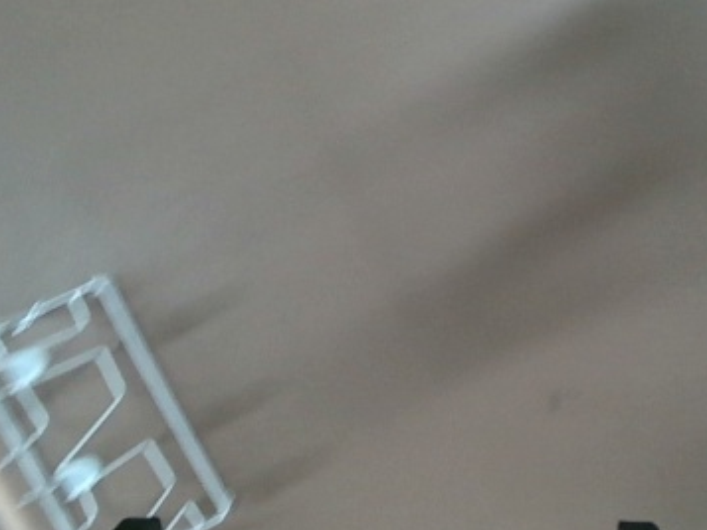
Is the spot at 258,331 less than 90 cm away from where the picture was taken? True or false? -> true
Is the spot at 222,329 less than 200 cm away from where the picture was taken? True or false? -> true
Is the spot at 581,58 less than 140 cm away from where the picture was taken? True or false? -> true
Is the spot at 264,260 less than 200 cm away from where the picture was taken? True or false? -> true
